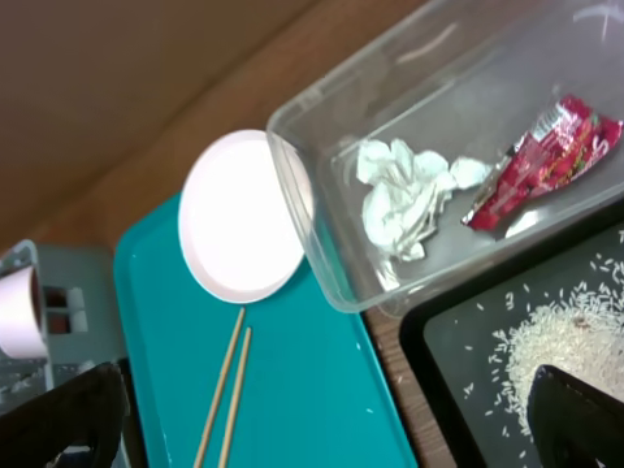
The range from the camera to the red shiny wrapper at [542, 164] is 33.0 centimetres.
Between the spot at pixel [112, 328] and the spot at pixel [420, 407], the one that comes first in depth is the spot at pixel [420, 407].
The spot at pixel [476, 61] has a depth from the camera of 38.2 centimetres.
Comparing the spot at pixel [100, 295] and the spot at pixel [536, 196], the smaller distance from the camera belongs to the spot at pixel [536, 196].
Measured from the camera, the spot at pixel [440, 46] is 35.4 centimetres away.
